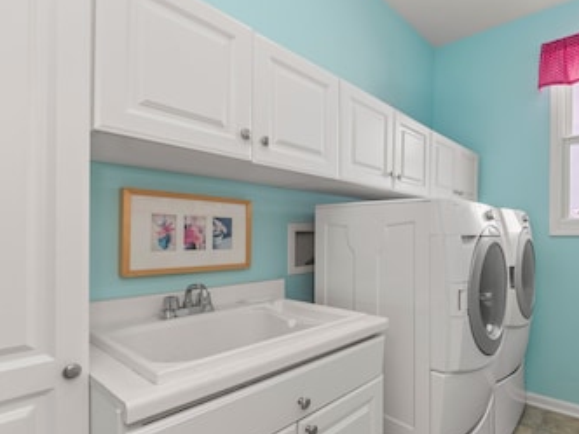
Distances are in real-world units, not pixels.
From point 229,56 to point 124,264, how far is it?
812mm

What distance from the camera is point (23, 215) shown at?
0.89m

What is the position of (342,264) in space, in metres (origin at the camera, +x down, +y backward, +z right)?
(0.23, -1.79, 0.28)

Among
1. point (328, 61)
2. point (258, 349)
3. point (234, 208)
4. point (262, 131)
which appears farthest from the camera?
point (328, 61)

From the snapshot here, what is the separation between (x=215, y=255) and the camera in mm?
1717

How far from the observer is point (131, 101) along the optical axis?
1080 mm

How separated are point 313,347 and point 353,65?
1900 millimetres

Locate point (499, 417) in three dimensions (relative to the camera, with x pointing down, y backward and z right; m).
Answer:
(1.16, -1.90, 1.22)

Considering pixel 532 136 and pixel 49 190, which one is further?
pixel 532 136

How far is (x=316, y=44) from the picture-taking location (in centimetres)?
219

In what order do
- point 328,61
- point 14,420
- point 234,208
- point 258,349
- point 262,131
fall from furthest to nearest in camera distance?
point 328,61, point 234,208, point 262,131, point 258,349, point 14,420

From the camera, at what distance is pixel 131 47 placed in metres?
1.09

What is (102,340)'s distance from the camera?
121 centimetres

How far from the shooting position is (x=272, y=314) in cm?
165

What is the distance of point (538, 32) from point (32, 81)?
3.01 m

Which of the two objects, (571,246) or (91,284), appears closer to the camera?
(91,284)

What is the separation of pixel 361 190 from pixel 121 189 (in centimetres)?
108

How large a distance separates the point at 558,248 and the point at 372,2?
7.00 feet

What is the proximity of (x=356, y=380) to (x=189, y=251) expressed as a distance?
846 millimetres

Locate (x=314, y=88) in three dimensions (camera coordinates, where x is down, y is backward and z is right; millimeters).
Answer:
(-508, -1544, 129)

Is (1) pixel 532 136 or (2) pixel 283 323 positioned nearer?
(2) pixel 283 323

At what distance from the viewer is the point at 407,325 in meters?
1.51

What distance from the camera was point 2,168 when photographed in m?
0.87
